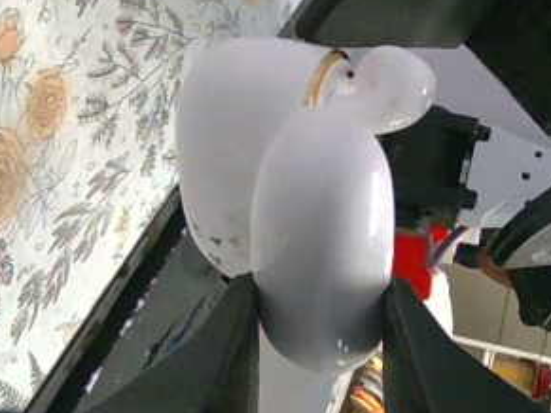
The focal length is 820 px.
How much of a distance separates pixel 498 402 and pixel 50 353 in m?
0.33

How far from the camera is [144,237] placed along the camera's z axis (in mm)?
455

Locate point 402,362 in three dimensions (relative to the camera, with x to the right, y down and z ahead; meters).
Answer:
(0.017, 0.020, 0.105)

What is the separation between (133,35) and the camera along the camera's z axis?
0.40 m

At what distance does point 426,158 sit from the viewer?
0.53m

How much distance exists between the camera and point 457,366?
0.10 m

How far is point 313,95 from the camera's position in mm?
136

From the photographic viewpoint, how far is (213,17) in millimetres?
478

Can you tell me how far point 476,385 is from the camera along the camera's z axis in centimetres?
9.1

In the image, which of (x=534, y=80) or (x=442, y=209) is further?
(x=442, y=209)

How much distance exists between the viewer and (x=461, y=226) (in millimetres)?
533

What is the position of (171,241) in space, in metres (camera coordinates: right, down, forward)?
(-0.060, 0.020, 0.488)

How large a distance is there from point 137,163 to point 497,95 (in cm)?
56.6

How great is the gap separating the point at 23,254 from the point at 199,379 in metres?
0.27

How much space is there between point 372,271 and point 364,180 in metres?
0.02

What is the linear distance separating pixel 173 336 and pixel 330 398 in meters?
0.52

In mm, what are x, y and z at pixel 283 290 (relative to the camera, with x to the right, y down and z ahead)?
(2, 13, 130)

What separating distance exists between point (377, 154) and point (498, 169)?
42.0cm

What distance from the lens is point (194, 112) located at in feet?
0.47
